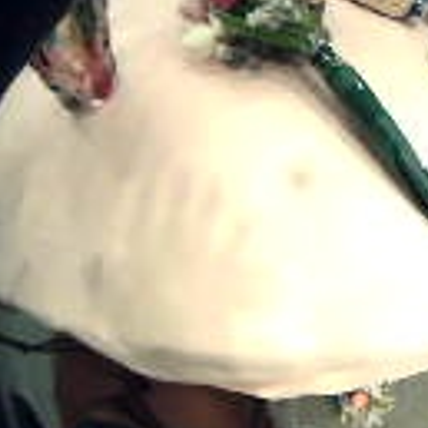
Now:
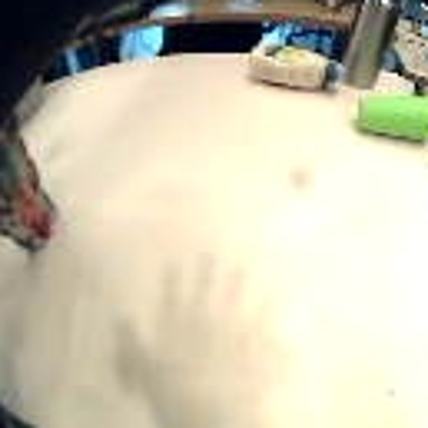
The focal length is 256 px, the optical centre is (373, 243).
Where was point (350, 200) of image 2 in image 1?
[424, 123]
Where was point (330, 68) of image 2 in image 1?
[416, 4]
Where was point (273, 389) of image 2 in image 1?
[347, 267]
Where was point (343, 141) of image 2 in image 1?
[417, 71]
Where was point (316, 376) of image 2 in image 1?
[385, 263]
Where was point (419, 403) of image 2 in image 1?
out of view
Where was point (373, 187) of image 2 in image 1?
out of view
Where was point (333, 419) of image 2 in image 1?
[393, 303]
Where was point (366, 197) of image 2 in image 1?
out of view
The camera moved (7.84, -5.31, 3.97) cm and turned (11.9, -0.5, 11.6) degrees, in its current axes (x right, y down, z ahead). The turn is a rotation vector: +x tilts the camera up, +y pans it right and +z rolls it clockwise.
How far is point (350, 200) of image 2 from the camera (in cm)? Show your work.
In image 1: (424, 123)
Lens distortion: too large to triangulate
Depth by eye ~ 33.2 cm
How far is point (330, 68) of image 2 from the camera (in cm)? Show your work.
In image 1: (416, 4)
Lens distortion: too large to triangulate
Depth by eye ~ 40.7 cm
